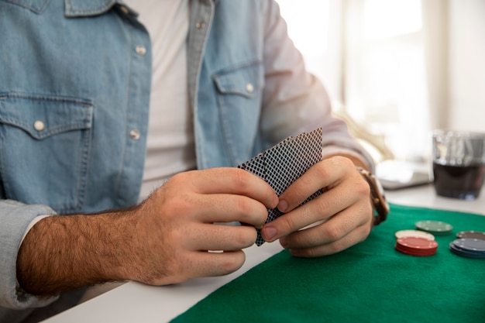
What's the distance from my viewpoint to the red poker chip at pixel (416, 245)? Round it. Reply in plain English. The red poker chip at pixel (416, 245) appears at a camera distance of 58cm.
The playing card at pixel (286, 165) and the wristwatch at pixel (376, 196): how much farther off is the second one? Round it. Reply in plain English. In this image, the wristwatch at pixel (376, 196) is behind the playing card at pixel (286, 165) by roughly 13cm.
Report the depth value at point (103, 235). Round it. Reply in plain English. The camera sees point (103, 235) at a depth of 54cm.
Depth reading at the white poker chip at pixel (414, 234)? Round it. Reply in plain English. The camera sees the white poker chip at pixel (414, 234) at a depth of 62cm.
Between point (228, 190) and point (98, 104), what's closest to the camera? Reply in plain English. Between point (228, 190) and point (98, 104), the one that comes first in depth is point (228, 190).
Looking at this photo, what's the depth of point (40, 261)? Round it. Reply in plain English. In camera coordinates, point (40, 261) has a depth of 54cm.
